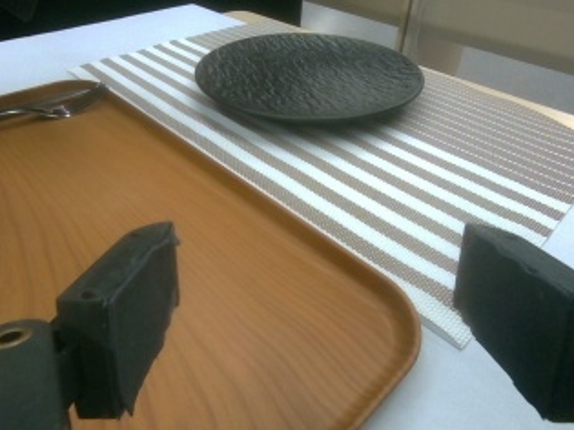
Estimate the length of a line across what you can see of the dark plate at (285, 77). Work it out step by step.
Physical span ≈ 20.3 cm
Opposite edges: (195, 77), (421, 77)
Span in pixels = 421 - 195 = 226 px
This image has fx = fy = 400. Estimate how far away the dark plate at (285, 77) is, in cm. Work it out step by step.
Depth = focal length × physical span / span in pixels = 400 × 20.3 / 226 = 35.9 cm
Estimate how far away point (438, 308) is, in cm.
19.5
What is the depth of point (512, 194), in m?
0.27
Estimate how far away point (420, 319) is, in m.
0.19
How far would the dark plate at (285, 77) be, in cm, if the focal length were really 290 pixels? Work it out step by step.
Depth = focal length × physical span / span in pixels = 290 × 20.3 / 226 = 26.0 cm
